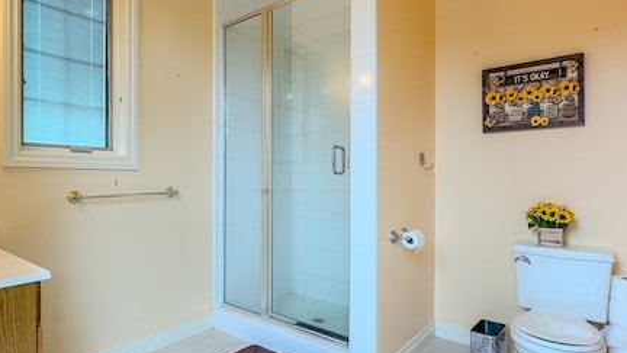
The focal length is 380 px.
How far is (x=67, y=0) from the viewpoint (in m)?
1.94

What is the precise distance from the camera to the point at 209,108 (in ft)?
8.61

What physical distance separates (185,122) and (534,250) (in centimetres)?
218

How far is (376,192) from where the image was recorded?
6.46ft

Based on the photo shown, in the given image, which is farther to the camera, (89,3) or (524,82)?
(524,82)

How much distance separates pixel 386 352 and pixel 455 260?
878mm

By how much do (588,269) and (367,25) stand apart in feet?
5.43

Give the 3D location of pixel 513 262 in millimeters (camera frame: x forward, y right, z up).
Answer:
(2460, 1188, -520)

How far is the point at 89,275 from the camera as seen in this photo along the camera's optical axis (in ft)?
6.40

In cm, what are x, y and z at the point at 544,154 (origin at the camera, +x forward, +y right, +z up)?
(239, 132, 12)

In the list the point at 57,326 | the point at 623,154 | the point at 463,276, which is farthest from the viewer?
the point at 463,276

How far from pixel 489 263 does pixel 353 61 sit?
1.54m

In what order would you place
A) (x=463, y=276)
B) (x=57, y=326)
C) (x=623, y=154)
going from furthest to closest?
1. (x=463, y=276)
2. (x=623, y=154)
3. (x=57, y=326)

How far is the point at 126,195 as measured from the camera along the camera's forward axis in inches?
82.9

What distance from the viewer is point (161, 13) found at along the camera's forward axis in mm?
2292

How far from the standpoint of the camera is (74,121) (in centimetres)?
196

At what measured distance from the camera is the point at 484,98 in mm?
2535

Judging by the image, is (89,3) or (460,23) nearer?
(89,3)

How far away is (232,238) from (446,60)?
1.90 m

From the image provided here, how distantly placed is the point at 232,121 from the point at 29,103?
124 cm

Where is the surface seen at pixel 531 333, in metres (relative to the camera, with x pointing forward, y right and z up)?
(1.86, 0.98, -0.72)

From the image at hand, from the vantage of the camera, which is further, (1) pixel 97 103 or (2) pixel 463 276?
(2) pixel 463 276

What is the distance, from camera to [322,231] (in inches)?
110
